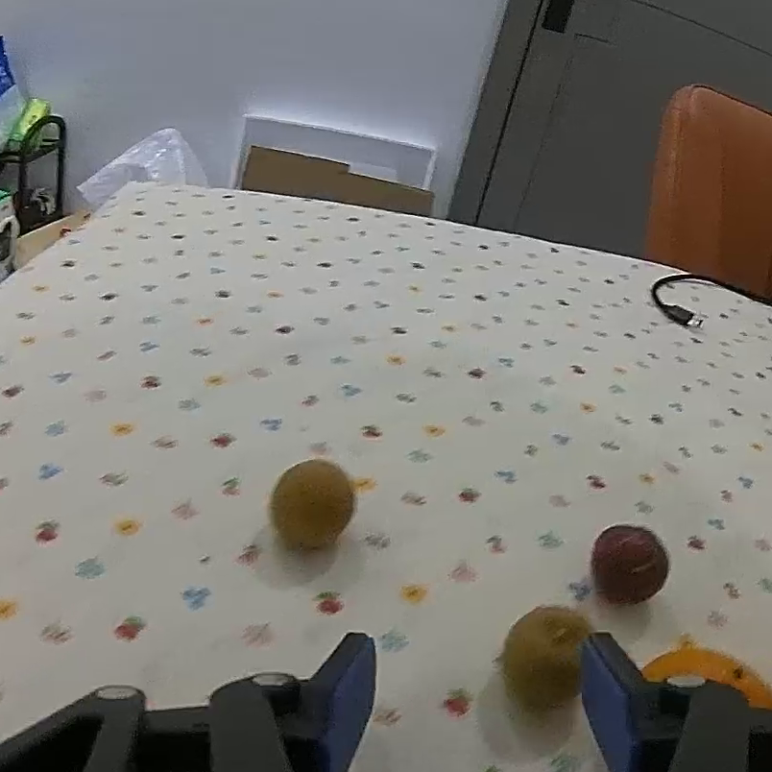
Q1. Planning a pinch grasp on the brownish-yellow round fruit @ column 310, row 499: how wide is it, in mm?
A1. 25 mm

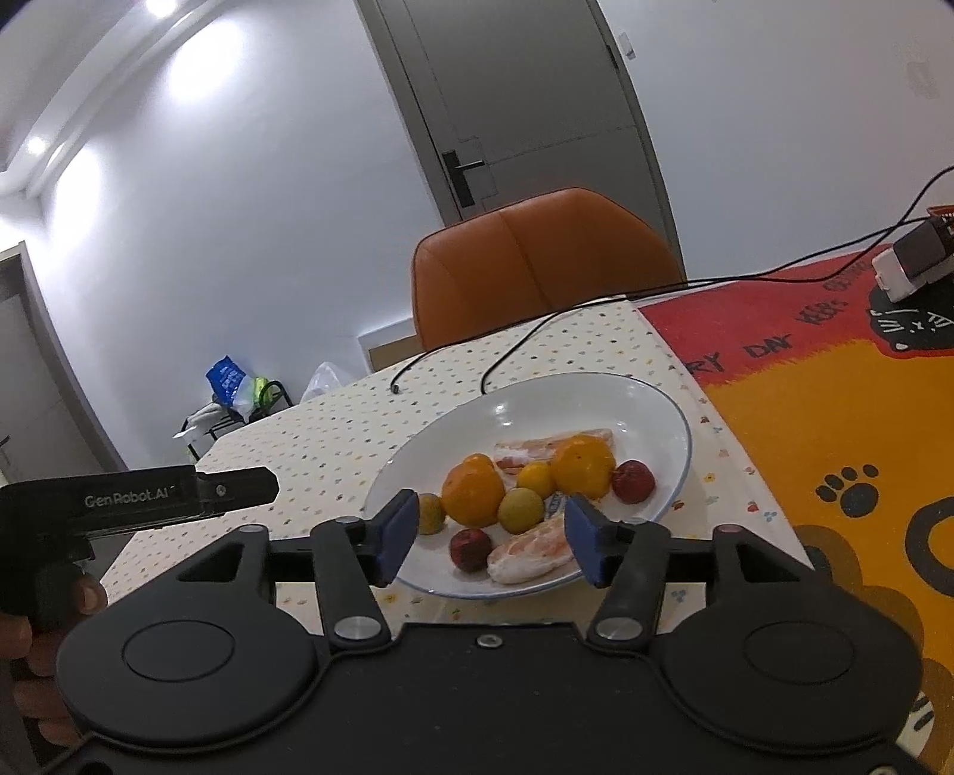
Q2. Planning a pinch grasp on the dark fruit @ column 471, row 545: how wide is it, in mm?
A2. 23 mm

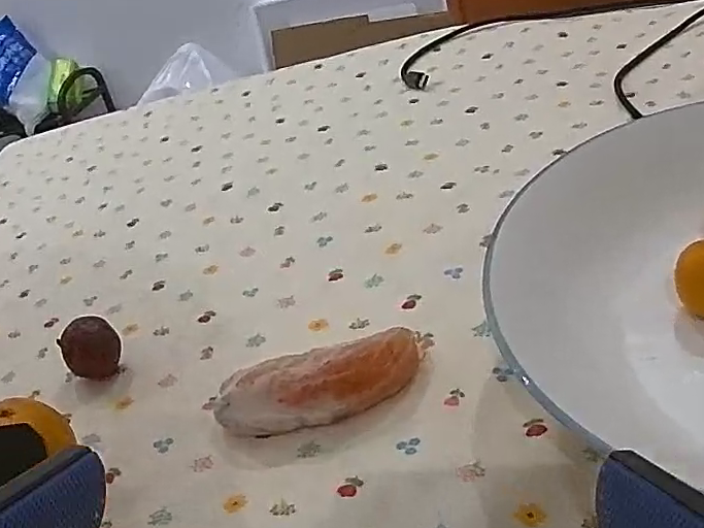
Q3. Planning a pinch grasp on the peeled pink segment @ column 322, row 387: how wide is it, in mm?
A3. 24 mm

